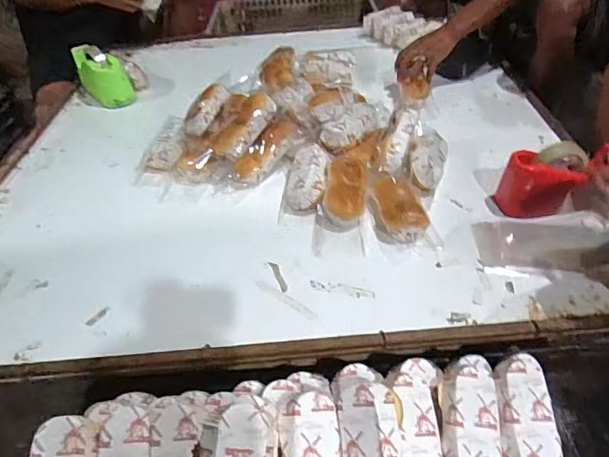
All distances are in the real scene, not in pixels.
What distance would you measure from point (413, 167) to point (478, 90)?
50.6 cm

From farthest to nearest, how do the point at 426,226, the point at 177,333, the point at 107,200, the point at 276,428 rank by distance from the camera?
the point at 107,200, the point at 426,226, the point at 177,333, the point at 276,428

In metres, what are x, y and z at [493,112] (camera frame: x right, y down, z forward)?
(0.478, -0.294, 1.092)

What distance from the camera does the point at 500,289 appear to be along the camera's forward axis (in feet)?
2.20

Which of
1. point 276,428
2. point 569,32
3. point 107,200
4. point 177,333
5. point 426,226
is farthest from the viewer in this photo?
point 569,32

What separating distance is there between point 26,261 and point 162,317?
29.3 cm

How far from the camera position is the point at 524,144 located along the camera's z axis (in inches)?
38.60

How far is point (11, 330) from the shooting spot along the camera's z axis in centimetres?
68.9

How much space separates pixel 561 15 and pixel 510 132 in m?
0.32

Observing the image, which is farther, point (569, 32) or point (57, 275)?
point (569, 32)

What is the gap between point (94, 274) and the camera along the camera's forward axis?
76.0cm

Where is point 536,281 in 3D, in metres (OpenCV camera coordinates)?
(0.365, 0.084, 0.674)

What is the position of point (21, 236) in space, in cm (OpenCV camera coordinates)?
(-50.4, 1.4, 84.7)

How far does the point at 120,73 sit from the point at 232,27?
949 mm

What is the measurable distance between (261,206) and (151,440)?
0.45m

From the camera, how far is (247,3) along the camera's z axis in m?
1.99

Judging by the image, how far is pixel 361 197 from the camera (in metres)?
0.81

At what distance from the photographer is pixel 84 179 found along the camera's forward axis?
976 millimetres

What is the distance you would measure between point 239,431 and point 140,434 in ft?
0.45

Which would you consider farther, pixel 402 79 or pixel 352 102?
pixel 402 79

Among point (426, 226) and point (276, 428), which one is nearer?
point (276, 428)

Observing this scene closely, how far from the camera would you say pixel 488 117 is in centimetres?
107.0

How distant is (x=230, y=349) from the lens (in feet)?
2.07
